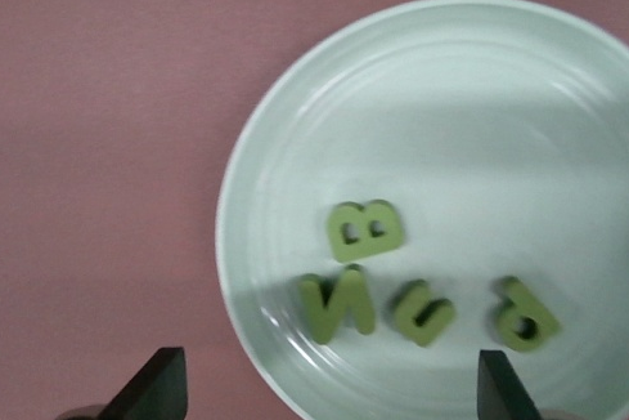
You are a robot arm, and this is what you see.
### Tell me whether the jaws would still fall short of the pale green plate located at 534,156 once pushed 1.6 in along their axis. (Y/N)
Y

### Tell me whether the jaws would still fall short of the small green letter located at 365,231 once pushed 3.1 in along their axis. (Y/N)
N

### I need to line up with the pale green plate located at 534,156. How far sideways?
right by 84 mm

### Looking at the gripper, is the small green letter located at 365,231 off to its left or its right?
right

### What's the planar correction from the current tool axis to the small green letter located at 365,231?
right by 12 mm, up by 39 mm

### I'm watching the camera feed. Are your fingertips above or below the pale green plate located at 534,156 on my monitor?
below

